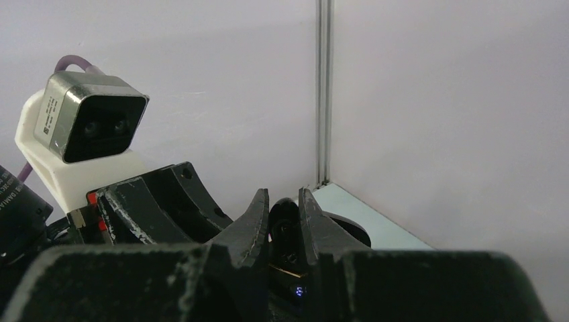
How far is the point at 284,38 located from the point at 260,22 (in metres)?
0.071

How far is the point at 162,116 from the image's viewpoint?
578mm

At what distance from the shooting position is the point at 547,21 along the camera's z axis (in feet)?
1.252

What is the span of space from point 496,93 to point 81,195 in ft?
1.803

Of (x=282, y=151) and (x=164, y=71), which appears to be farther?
(x=282, y=151)

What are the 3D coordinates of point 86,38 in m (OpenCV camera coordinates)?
(-0.325, -0.200, 0.462)

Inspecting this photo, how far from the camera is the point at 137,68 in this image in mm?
520

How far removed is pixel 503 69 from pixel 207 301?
1.801ft

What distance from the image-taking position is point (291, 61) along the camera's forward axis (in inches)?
27.35

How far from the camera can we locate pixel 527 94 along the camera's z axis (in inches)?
16.62

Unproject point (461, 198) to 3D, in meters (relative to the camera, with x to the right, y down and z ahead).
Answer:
(0.338, 0.071, 0.554)

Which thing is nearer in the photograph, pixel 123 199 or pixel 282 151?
pixel 123 199

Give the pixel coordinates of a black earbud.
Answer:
[284, 225]

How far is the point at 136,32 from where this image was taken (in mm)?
496

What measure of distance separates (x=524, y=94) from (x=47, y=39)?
0.725m

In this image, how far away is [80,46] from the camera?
1.514 ft

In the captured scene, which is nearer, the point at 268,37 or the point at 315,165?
the point at 268,37

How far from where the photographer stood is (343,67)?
0.707m
